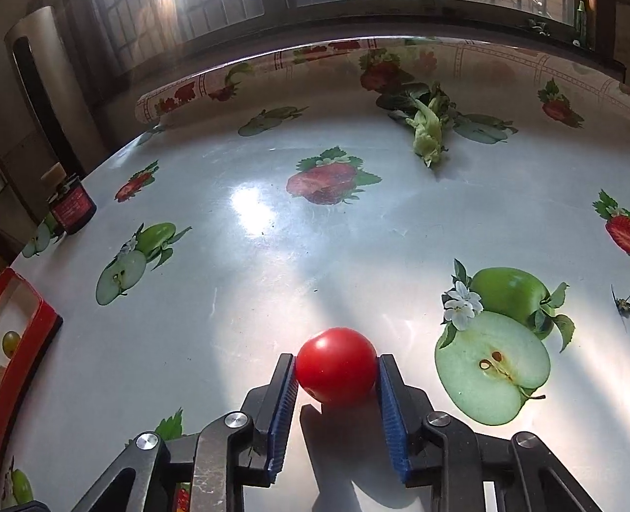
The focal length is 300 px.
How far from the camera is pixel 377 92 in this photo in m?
0.37

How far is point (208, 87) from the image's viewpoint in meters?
0.38

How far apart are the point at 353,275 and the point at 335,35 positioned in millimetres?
1177

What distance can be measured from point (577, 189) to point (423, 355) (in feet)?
0.72

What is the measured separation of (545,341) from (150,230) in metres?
0.30

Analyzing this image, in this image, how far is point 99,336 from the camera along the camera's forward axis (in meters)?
0.17

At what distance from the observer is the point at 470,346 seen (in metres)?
0.12

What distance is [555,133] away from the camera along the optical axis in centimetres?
26.2

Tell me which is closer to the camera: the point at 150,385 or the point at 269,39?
the point at 150,385

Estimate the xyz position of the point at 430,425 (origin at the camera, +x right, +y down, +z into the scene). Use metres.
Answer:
(0.032, 0.046, 0.070)

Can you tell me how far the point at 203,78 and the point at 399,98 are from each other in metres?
0.28

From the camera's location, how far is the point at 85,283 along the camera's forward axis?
222mm

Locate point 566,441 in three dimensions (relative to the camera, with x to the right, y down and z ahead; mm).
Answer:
(110, 79, 79)

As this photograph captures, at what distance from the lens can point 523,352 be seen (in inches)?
4.52

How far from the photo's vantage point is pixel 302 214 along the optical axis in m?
0.21

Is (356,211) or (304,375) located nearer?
(304,375)

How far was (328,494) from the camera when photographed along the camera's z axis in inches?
3.64

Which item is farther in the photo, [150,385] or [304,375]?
[150,385]

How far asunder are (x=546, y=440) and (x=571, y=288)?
0.09m

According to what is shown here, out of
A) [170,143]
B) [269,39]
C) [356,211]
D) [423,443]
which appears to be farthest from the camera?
[269,39]

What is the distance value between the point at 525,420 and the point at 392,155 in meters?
0.23

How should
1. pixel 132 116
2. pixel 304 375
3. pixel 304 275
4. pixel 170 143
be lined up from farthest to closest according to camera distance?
pixel 132 116
pixel 170 143
pixel 304 275
pixel 304 375

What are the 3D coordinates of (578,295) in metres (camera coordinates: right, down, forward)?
(0.152, 0.019, 0.125)
